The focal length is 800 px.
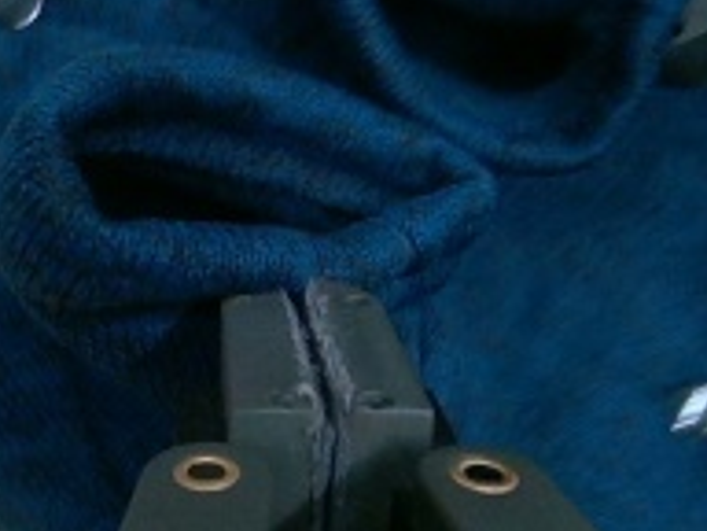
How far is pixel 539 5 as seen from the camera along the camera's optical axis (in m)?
0.16

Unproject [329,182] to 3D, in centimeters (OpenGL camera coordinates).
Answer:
(-0.5, 1.4, -13.5)

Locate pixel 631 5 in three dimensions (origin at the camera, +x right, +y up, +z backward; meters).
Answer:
(0.049, 0.046, -0.154)

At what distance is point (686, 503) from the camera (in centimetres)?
19.1

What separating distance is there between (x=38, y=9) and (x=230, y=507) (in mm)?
129

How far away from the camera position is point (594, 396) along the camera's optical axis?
19.3 cm

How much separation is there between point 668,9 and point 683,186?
7.7 cm

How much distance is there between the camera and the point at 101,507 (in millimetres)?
130

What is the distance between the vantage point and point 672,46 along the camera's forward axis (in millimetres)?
159

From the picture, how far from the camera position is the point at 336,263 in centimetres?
12.4

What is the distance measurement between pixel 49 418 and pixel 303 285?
0.05 metres

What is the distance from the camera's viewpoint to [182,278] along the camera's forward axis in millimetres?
109

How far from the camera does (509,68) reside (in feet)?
0.55

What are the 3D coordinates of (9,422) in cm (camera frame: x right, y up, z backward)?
(-5.9, -2.7, -12.9)

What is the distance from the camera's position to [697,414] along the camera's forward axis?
0.20 meters

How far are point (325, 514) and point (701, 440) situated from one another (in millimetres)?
141
